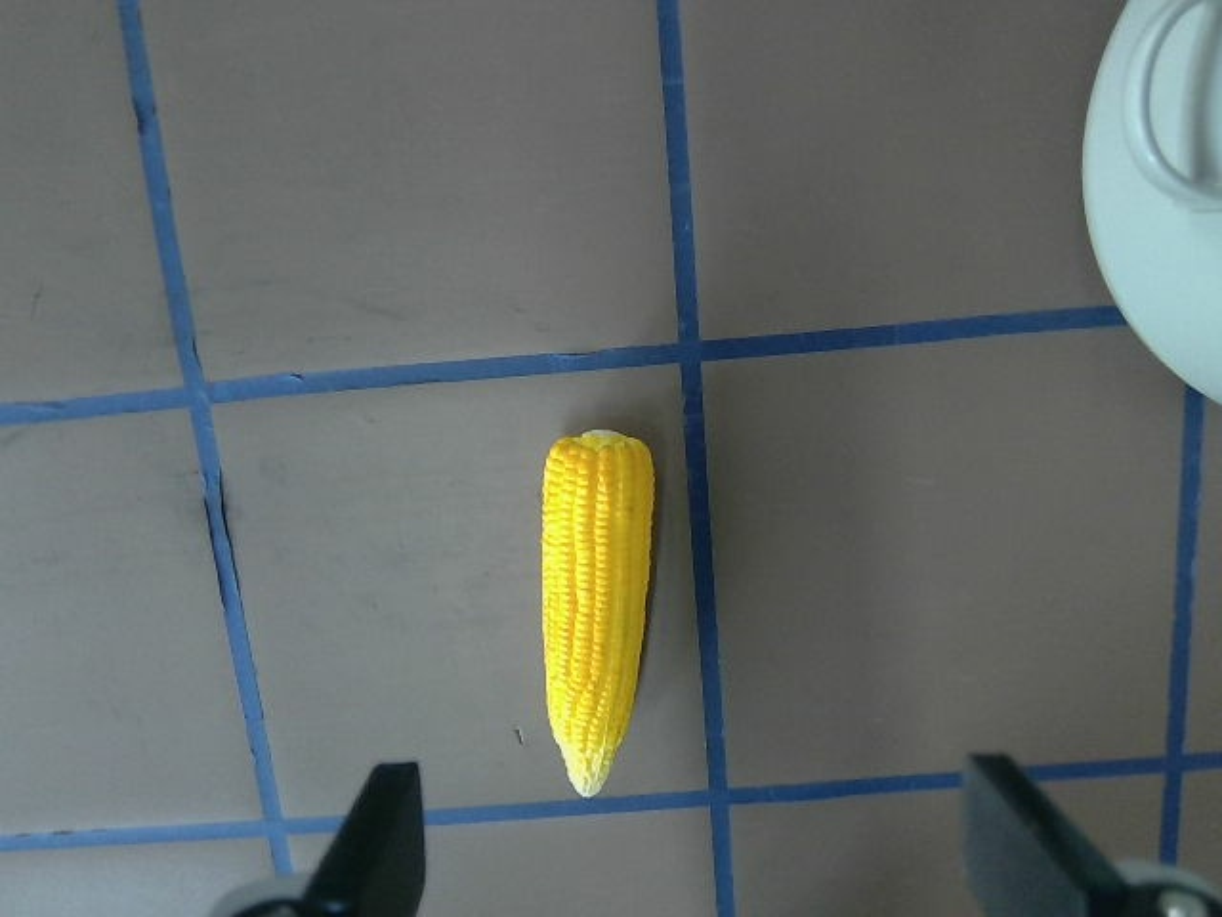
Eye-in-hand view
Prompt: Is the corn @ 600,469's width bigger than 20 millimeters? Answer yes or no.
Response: Yes.

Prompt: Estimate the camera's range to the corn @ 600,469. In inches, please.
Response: The camera is 15.3 inches from the corn @ 600,469.

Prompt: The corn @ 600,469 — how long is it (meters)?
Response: That's around 0.180 meters.

